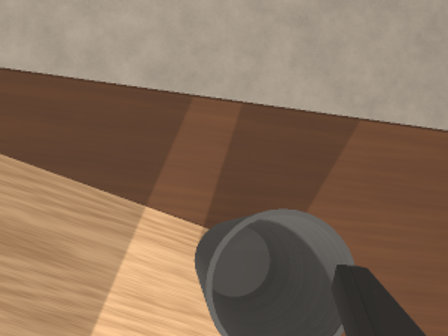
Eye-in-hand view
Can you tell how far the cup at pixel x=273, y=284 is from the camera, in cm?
38.6 cm
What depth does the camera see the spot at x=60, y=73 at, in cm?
112.7 cm
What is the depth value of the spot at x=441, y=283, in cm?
43.2 cm
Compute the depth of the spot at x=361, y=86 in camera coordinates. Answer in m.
1.254 m
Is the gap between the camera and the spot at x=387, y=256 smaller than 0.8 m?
yep
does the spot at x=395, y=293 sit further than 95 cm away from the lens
nope
